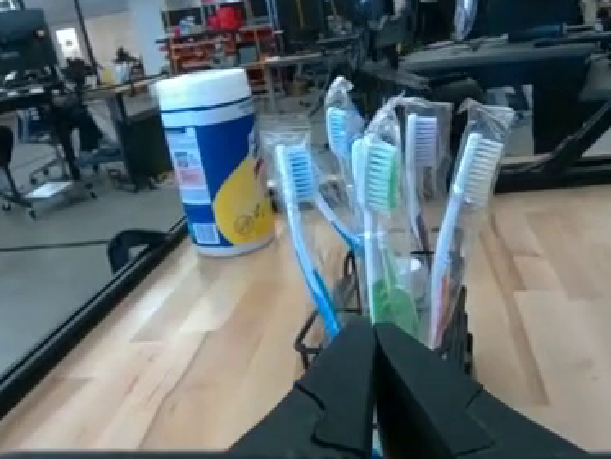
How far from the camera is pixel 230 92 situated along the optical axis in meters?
0.599

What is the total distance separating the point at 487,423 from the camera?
6.3 centimetres

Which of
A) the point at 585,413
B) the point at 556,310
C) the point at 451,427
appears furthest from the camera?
the point at 556,310

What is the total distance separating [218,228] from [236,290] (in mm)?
109

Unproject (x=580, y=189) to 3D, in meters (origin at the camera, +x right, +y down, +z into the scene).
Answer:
(0.358, -0.052, 0.677)

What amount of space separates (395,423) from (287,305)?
429 millimetres

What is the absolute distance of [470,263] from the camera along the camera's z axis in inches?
20.91

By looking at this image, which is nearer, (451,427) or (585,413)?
(451,427)

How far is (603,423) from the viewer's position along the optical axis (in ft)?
1.014

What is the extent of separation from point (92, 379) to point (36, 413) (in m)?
0.048

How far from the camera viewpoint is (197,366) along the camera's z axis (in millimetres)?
436

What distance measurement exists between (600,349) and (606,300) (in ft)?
0.243

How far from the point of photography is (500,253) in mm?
542

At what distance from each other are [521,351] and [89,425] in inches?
12.68

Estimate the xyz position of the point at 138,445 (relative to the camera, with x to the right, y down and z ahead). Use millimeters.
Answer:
(-113, 147, 358)

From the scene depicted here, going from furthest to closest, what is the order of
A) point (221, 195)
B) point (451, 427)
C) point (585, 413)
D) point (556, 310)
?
point (221, 195)
point (556, 310)
point (585, 413)
point (451, 427)

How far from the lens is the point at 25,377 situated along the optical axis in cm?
44.4

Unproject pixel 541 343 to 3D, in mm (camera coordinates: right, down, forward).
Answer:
(179, 86, 391)

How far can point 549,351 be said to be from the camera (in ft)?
1.245

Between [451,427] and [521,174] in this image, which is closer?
[451,427]

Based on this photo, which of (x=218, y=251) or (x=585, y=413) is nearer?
(x=585, y=413)

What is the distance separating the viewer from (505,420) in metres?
0.064

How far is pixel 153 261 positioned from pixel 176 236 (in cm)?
6.8
